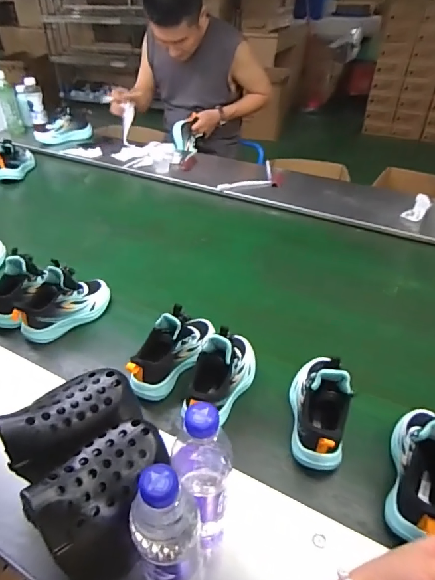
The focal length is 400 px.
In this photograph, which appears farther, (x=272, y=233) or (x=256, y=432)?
(x=272, y=233)

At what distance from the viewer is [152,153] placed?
4.619 feet

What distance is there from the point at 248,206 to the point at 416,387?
0.59m

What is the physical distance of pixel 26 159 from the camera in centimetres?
140.0

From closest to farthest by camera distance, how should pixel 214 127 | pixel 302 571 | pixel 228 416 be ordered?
1. pixel 302 571
2. pixel 228 416
3. pixel 214 127

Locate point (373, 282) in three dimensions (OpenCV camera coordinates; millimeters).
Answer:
(355, -13, 934)

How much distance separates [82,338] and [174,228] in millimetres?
413

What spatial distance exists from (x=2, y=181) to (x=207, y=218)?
2.578ft

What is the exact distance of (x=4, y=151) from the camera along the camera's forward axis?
131.7 centimetres

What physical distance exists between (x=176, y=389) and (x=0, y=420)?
30.8 centimetres

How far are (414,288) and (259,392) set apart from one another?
0.45 m

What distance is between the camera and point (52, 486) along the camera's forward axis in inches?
14.16

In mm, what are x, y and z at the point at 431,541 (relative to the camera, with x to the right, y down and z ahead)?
(208, 246, 380)

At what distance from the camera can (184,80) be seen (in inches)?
64.84

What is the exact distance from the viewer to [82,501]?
0.37 metres

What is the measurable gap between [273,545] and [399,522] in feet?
0.52

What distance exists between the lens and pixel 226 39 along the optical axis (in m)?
1.54

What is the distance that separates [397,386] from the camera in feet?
2.73

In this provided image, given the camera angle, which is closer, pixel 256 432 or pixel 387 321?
pixel 256 432

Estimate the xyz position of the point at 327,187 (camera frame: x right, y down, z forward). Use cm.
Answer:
(34.3, -31.8, 130.7)

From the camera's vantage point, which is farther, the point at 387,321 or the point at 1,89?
the point at 1,89

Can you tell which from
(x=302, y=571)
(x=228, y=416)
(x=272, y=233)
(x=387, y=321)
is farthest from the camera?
(x=272, y=233)

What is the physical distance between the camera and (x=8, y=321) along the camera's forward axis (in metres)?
0.74
